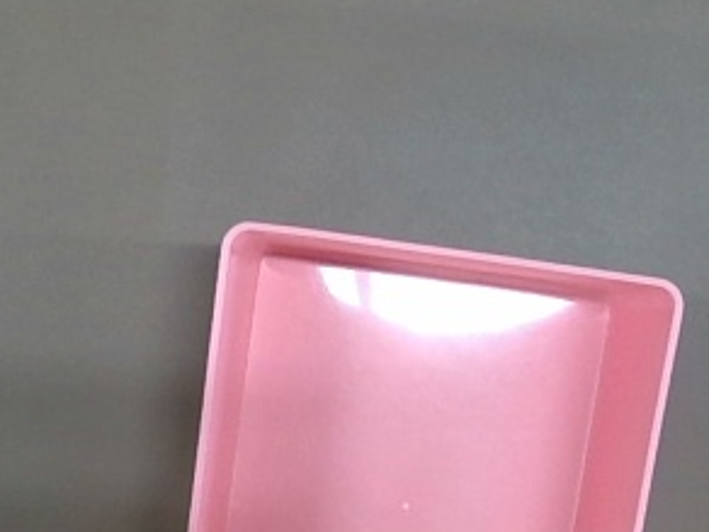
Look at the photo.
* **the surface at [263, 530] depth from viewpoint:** 584 millimetres
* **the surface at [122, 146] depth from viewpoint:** 589 millimetres
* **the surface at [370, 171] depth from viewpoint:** 588 millimetres
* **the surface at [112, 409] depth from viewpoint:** 587 millimetres
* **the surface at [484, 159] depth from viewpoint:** 587 millimetres
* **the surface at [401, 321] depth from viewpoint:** 584 millimetres
